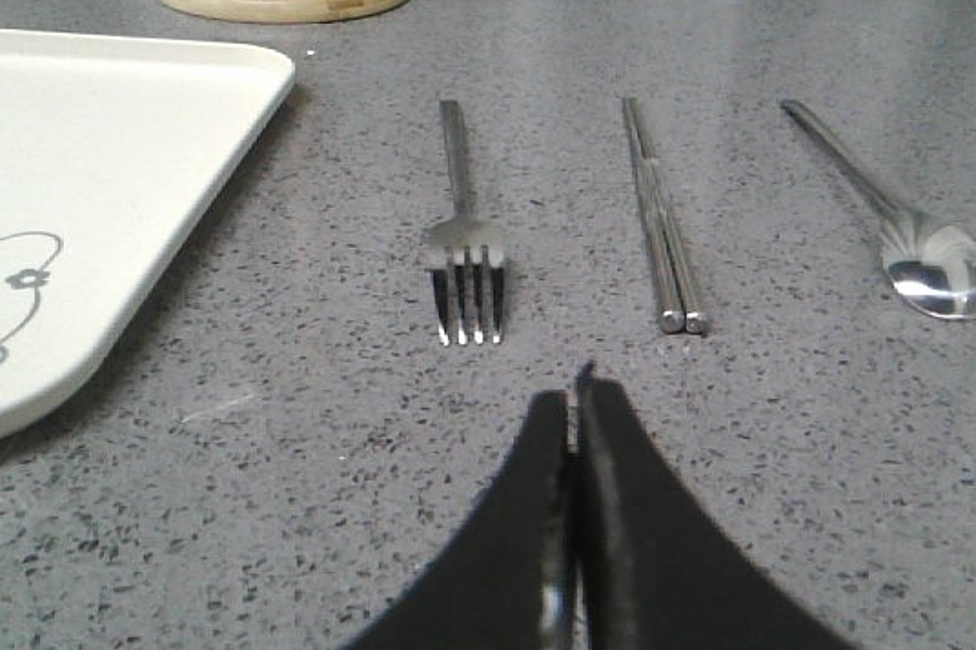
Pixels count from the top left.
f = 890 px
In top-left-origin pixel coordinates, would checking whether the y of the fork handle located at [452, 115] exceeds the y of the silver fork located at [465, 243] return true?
No.

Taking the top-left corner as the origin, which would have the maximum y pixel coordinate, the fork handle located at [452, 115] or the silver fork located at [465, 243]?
The silver fork.

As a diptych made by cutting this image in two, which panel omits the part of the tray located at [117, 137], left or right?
Right.

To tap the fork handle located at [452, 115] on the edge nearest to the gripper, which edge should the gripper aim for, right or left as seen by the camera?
Right.

